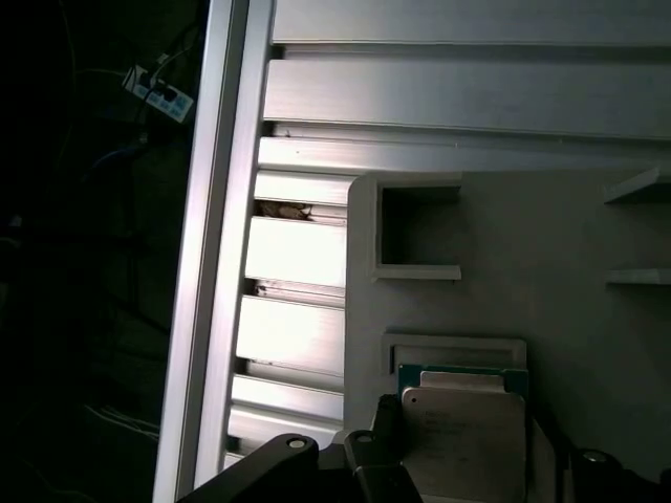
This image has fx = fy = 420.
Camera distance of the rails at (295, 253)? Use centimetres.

19.8 cm.

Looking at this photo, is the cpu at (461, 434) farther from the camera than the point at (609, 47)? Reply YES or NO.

NO.

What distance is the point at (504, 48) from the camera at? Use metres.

0.181 m.

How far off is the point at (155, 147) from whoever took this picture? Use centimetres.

104.0 cm.

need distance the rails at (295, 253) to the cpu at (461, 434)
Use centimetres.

11.0 cm.

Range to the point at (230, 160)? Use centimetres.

20.7 cm.

